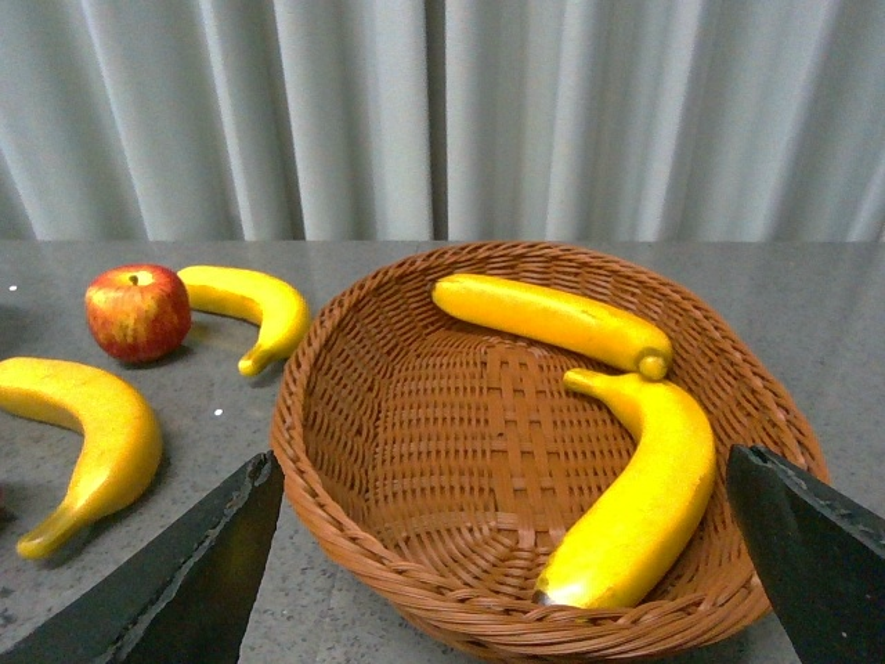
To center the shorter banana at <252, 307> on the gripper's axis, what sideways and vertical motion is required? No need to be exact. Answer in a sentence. The in-plane displacement from the gripper axis to the shorter banana at <252, 307> amounts to 0.17 meters to the left and 0.14 meters down.
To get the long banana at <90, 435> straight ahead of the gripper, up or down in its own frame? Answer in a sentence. In the gripper's own frame, the vertical direction toward the long banana at <90, 435> is down.
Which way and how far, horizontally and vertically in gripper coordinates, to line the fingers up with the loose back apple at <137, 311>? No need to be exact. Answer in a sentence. Aligning the claw with the loose back apple at <137, 311> in the tool frame takes 0.23 meters to the left and 0.11 meters down.
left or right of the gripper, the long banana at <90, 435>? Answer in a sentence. With respect to the fingers, the long banana at <90, 435> is located on the left.
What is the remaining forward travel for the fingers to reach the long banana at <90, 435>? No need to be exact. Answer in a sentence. The along-axis distance from the fingertips to the long banana at <90, 435> works out to 0.16 meters.
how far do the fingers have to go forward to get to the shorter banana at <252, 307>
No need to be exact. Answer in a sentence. The axial distance from the jaws to the shorter banana at <252, 307> is 0.33 meters.
